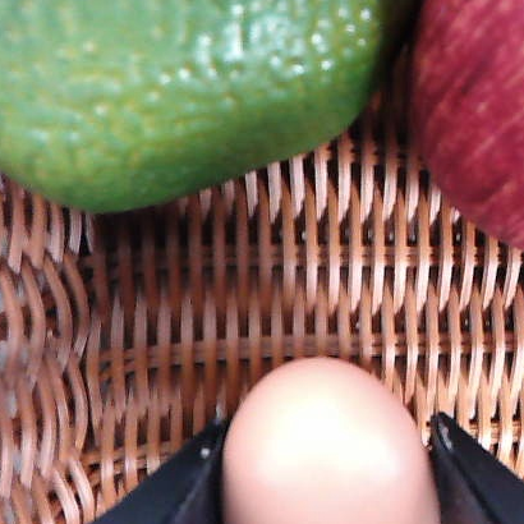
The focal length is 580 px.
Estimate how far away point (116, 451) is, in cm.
13.5
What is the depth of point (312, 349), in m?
0.136
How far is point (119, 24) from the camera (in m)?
0.075
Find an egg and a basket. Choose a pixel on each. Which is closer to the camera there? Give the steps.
Egg: at (331, 508), depth: about 9.9 cm
Basket: at (78, 340), depth: about 12.9 cm
Depths: 9.9 < 12.9
Answer: egg
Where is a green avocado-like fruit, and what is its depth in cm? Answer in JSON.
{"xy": [115, 99], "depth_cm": 7.9}
